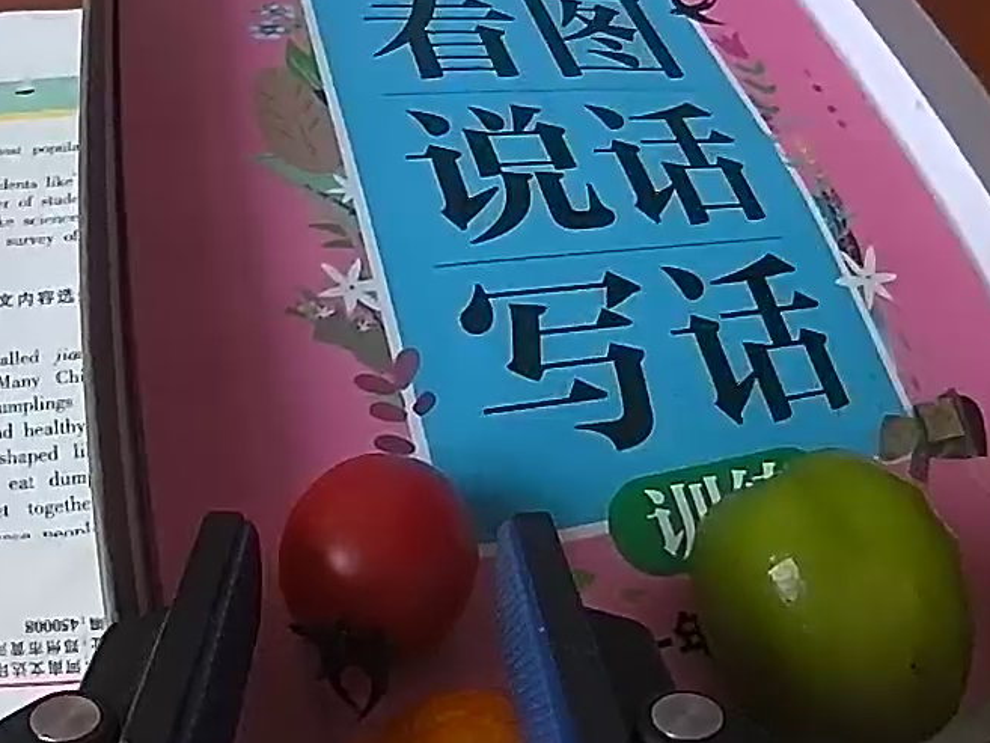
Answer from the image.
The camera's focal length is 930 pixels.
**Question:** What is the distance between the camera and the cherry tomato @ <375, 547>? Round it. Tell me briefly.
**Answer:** 12 centimeters, roughly.

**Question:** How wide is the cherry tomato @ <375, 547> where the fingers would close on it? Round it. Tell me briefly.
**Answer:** Approximately 3 centimeters.

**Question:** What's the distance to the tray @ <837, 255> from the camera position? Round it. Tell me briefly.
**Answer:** 21 centimeters or so.

